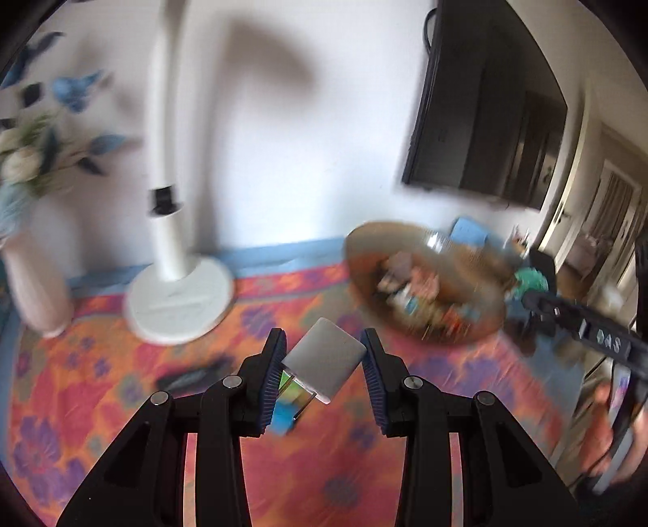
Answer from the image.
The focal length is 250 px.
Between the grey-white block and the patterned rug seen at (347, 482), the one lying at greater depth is the patterned rug.
